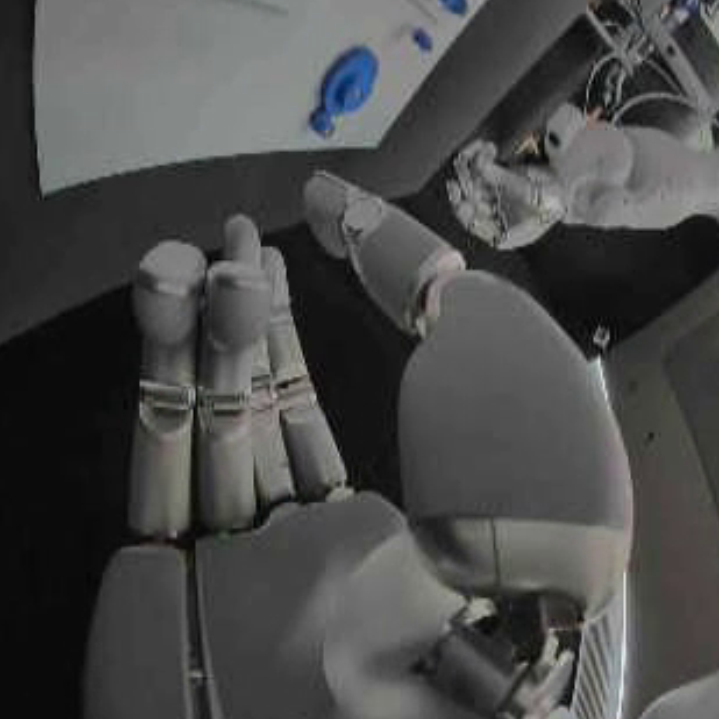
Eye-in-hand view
### If I'm looking through this camera, how far away is the board at (x=157, y=38)?
Roughly 105 millimetres.

### If I'm looking through this camera, how far away is the point at (x=294, y=161)?
Roughly 302 millimetres.

### If I'm looking through this camera, how far away is the point at (x=217, y=122)?
Roughly 184 millimetres.

